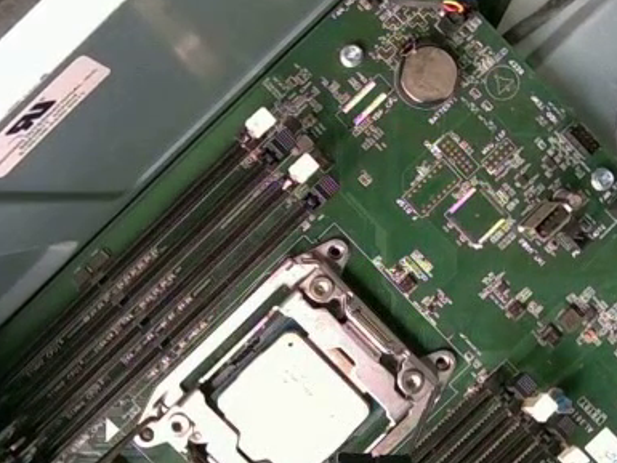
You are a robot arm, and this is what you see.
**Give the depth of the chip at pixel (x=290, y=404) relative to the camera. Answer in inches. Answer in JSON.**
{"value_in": 8.7}

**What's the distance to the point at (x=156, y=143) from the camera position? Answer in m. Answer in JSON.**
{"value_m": 0.197}

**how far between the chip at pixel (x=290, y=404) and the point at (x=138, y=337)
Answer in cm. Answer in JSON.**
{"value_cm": 5.9}

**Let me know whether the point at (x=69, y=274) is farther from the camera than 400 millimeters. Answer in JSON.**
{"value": false}

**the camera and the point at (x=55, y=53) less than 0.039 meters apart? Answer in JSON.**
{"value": false}

